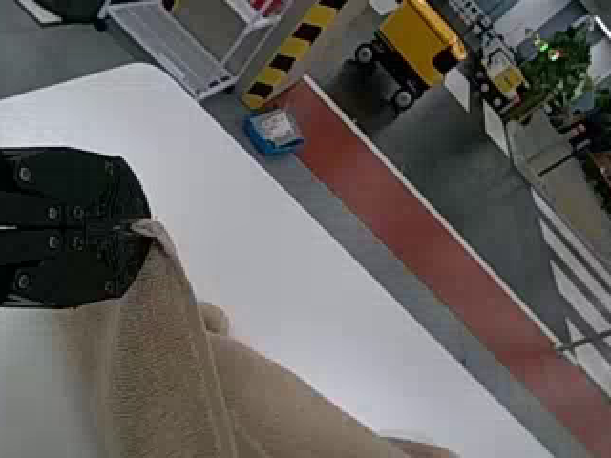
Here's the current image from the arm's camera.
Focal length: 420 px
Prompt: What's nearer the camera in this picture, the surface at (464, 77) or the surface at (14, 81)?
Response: surface at (14, 81)

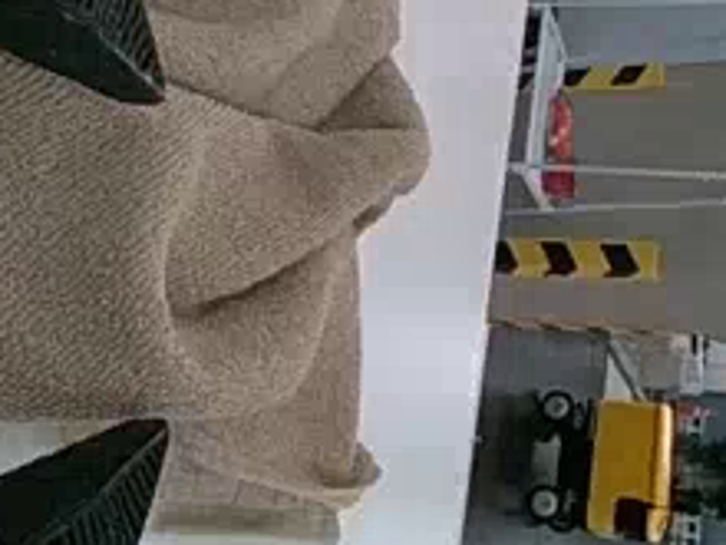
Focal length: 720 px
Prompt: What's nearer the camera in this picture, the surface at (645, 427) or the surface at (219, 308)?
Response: surface at (219, 308)

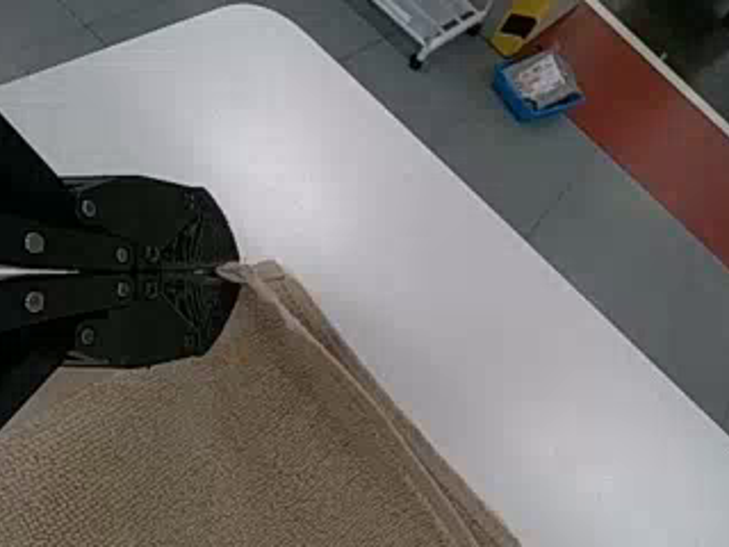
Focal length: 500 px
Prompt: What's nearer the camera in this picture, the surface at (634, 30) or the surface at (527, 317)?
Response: surface at (527, 317)

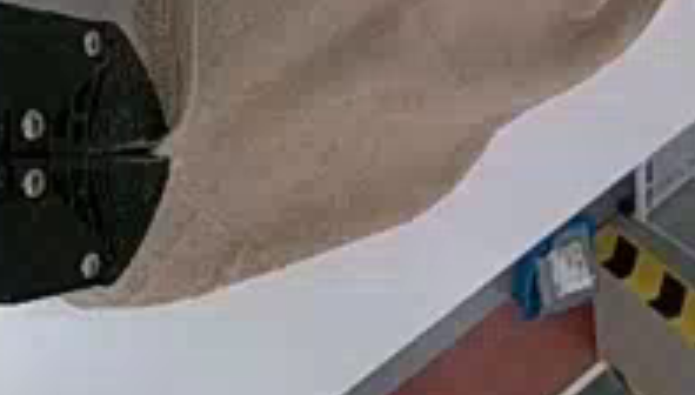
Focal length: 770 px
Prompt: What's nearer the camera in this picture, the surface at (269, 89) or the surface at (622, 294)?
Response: surface at (269, 89)

